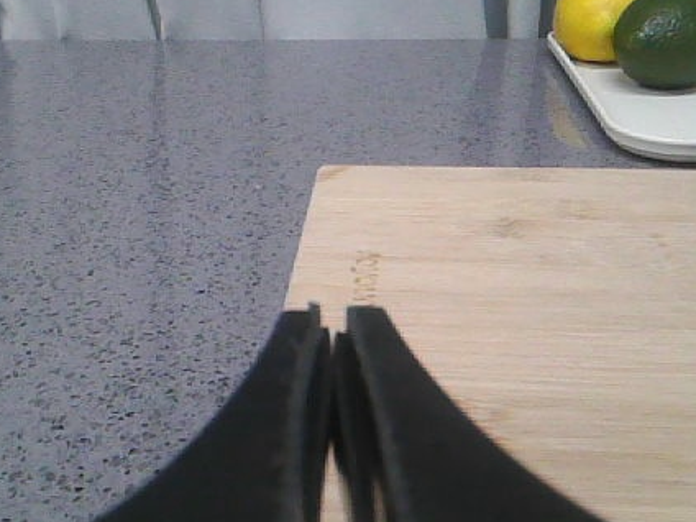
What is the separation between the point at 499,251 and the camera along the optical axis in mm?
304

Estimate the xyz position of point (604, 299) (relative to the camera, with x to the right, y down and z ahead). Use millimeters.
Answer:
(85, 12, 274)

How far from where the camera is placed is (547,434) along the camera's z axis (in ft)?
0.718

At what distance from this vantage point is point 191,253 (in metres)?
0.337

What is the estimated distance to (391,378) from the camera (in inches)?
3.91

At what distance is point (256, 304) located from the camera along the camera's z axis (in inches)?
11.80

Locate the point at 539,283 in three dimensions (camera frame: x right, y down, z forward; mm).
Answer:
(66, 7, 284)

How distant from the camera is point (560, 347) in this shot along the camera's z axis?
25.1cm

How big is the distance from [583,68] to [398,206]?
0.299 m

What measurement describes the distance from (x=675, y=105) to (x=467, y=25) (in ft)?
0.755

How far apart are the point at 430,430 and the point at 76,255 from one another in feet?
0.920

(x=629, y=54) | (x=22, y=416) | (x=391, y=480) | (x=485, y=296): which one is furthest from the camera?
(x=629, y=54)

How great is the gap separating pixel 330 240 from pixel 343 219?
0.019 meters

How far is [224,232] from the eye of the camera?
0.353m

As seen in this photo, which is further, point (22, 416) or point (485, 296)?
point (485, 296)

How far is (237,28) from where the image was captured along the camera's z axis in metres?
0.675

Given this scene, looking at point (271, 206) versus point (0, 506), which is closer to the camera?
point (0, 506)

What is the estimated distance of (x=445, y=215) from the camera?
1.083 feet

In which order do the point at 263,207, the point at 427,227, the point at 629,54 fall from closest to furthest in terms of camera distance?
the point at 427,227 < the point at 263,207 < the point at 629,54

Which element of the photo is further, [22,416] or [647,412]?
[22,416]

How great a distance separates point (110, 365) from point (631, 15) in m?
0.397

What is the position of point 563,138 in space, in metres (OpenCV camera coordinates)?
(0.122, -0.069, 0.452)

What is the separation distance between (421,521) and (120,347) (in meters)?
0.225
